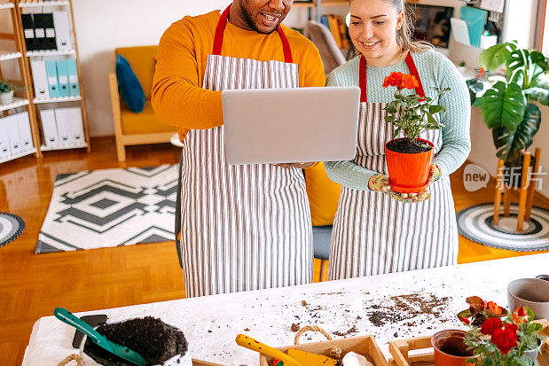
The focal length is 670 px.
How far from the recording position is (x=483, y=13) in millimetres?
4568

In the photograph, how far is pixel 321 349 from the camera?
1.31 m

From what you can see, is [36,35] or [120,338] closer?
[120,338]

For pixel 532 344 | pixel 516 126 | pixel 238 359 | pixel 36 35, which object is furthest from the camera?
pixel 36 35

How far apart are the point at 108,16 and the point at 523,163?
12.5 ft

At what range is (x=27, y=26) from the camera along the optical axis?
534 cm

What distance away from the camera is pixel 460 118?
1.83 meters

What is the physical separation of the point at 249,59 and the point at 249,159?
43 centimetres

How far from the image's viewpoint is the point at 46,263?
378cm

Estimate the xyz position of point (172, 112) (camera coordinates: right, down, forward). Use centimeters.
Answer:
(-24, -17, 159)

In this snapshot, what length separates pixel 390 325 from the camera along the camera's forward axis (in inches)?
59.5

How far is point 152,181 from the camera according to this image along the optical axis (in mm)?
5028

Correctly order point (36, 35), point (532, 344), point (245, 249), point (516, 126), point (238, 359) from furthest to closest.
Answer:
point (36, 35) → point (516, 126) → point (245, 249) → point (238, 359) → point (532, 344)

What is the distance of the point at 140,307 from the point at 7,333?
173 cm

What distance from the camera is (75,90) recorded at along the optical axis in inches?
223

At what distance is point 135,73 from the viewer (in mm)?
5855

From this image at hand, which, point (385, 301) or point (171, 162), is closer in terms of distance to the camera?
point (385, 301)

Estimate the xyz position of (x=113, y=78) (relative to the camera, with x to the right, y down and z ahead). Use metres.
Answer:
(-1.27, -0.83, 5.35)

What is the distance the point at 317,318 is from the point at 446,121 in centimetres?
68

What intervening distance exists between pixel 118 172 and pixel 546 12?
3.32 meters

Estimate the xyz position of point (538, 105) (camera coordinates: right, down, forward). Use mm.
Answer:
(1702, -503, 4215)

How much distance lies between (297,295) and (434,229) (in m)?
0.49
